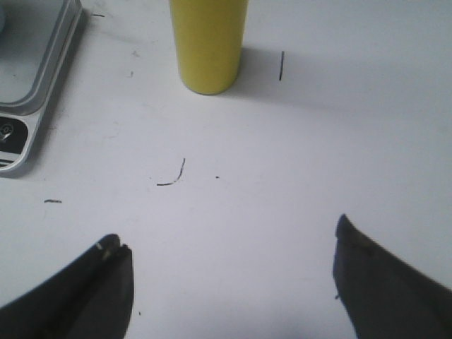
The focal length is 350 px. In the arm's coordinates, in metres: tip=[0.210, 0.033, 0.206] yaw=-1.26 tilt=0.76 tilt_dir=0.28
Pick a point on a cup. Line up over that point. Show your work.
Cup: at (207, 26)
Going straight down, the gripper lands at: (225, 289)
Error right in the picture ≈ -0.011 m
Error up in the picture ≈ 0.175 m
Picture right, in the arm's axes = (cos(yaw), sin(yaw)) = (cos(-1.26), sin(-1.26)) = (0.306, -0.952)
Picture up, in the arm's axes = (-sin(yaw), cos(yaw)) = (0.952, 0.306)
Move = error right × picture right + error up × picture up = -0.011 × (0.306, -0.952) + 0.175 × (0.952, 0.306) = (0.163, 0.064) m
Target = tip + move = (0.210, 0.033) + (0.163, 0.064) = (0.373, 0.097) m
Distance to move = √(0.163² + 0.064²) = 0.175 m
Already lined up (within 0.02 m)? 0.175 ≥ 0.02, so no
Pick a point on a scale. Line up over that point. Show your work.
Scale: at (37, 34)
Going straight down, the gripper lands at: (225, 289)
Error right in the picture ≈ -0.175 m
Error up in the picture ≈ 0.224 m
Picture right, in the arm's axes = (cos(yaw), sin(yaw)) = (cos(-1.26), sin(-1.26)) = (0.306, -0.952)
Picture up, in the arm's axes = (-sin(yaw), cos(yaw)) = (0.952, 0.306)
Move = error right × picture right + error up × picture up = -0.175 × (0.306, -0.952) + 0.224 × (0.952, 0.306) = (0.160, 0.235) m
Target = tip + move = (0.210, 0.033) + (0.160, 0.235) = (0.370, 0.268) m
Distance to move = √(0.160² + 0.235²) = 0.284 m
Already lined up (within 0.02 m)? 0.284 ≥ 0.02, so no
